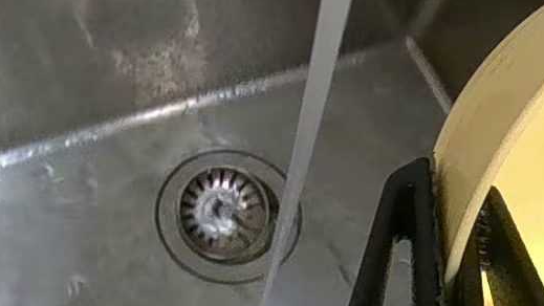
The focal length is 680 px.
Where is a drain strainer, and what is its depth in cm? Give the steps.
Position in the image: (219, 192)
Endpoints: (206, 279), (227, 150)
Size in the image = √((227 - 206)² + (279 - 150)²) = 131 px
Physical size ≈ 11.2 cm
Distance = focal length × physical size / size in the image = 680 × 11.2 / 131 = 58.1 cm
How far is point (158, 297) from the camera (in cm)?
53.3
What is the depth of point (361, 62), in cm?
64.1
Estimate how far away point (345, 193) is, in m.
0.61
